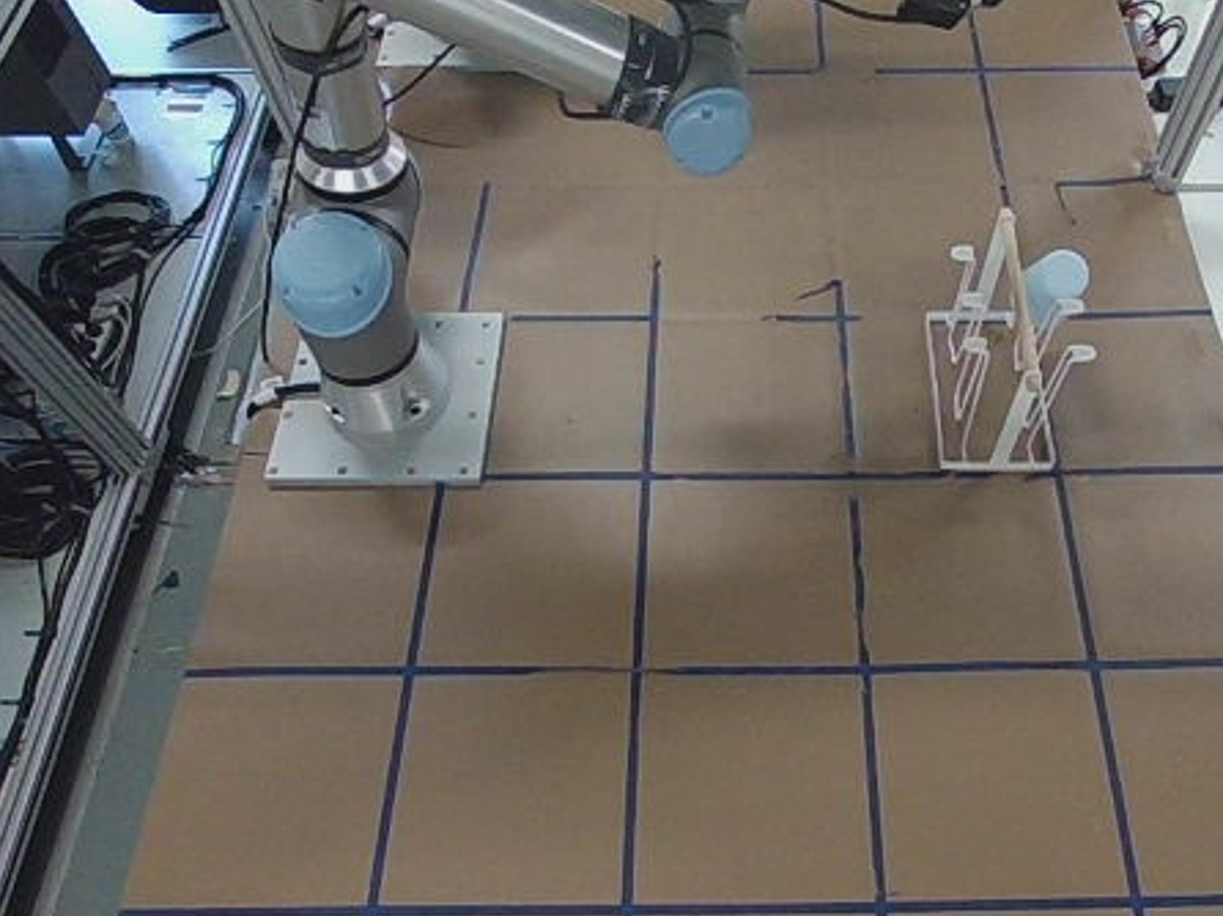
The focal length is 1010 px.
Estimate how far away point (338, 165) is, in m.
1.051
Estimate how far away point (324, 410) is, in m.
1.200
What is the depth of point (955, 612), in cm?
109.2
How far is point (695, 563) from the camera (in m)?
1.126
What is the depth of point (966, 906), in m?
0.946
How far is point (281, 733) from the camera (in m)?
1.031
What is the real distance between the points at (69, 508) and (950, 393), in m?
1.658
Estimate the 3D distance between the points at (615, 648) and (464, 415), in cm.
35.5
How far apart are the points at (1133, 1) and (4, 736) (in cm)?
225.0
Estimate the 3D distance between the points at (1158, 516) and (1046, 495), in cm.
12.6
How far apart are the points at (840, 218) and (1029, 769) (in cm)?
77.7
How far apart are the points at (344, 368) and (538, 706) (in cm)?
42.4
